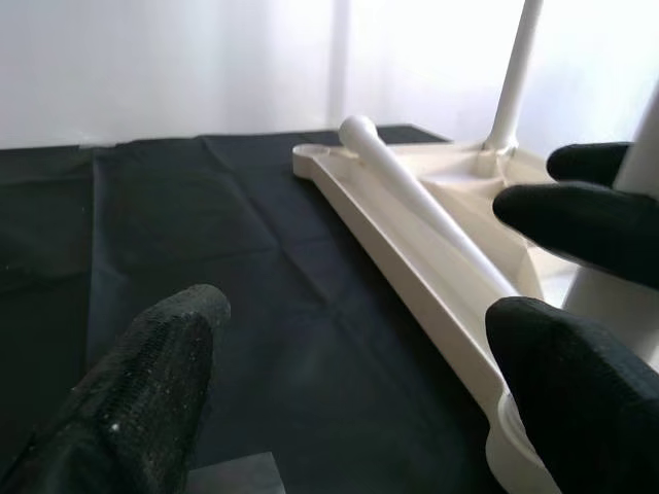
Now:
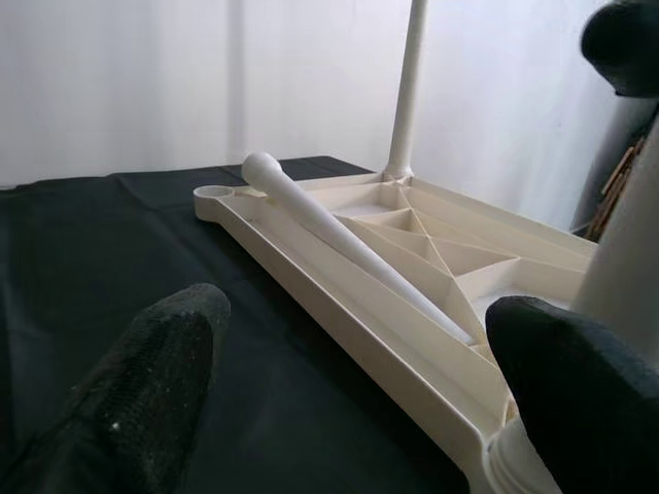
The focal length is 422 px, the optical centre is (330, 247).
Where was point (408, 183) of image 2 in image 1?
[509, 154]
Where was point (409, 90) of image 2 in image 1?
[522, 45]
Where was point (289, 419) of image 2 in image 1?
[357, 400]
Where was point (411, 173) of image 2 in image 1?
[515, 144]
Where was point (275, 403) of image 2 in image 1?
[344, 381]
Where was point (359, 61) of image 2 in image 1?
[467, 14]
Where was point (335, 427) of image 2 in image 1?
[404, 416]
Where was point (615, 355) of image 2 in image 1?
on the gripper
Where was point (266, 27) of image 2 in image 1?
out of view
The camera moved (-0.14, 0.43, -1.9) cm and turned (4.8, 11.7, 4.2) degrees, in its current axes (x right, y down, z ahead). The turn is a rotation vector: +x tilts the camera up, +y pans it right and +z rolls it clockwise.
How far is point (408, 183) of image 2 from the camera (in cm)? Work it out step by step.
Same point in image 1: (509, 154)
Lens distortion: small
Without the rotation = (509, 154) rotated by (-4.8, -11.7, -4.2) degrees = (407, 186)
Shift in y = 186 - 183 = 3 px, too small to triangulate
Depth: about 61.8 cm
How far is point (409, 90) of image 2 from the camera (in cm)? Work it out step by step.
Same point in image 1: (522, 45)
Lens distortion: small
Without the rotation = (522, 45) rotated by (-4.8, -11.7, -4.2) degrees = (409, 89)
Shift in y = 89 - 90 = -1 px, too small to triangulate
Depth: about 58.8 cm
